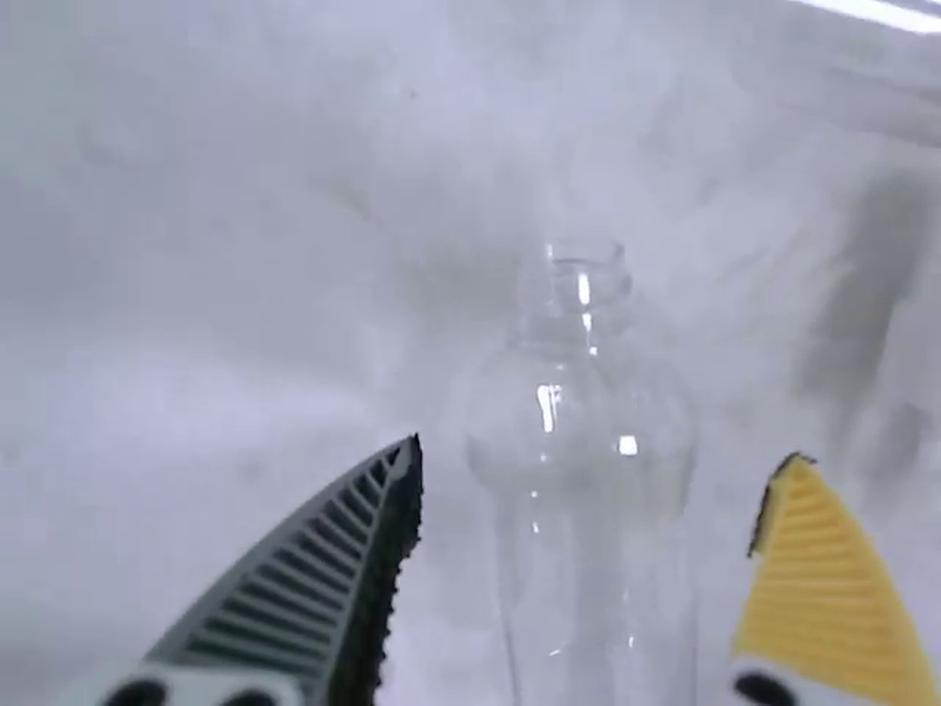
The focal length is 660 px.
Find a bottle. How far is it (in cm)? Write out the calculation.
Location: (580, 427)
Edges: (472, 472), (690, 472)
Apparent size = 690 - 472 = 218 px
Physical size: about 4.8 cm
Depth = focal length * physical size / apparent size = 660 * 4.8 / 218 = 14.5 cm
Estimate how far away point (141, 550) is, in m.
0.153
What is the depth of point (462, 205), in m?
0.125
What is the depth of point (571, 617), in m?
0.157
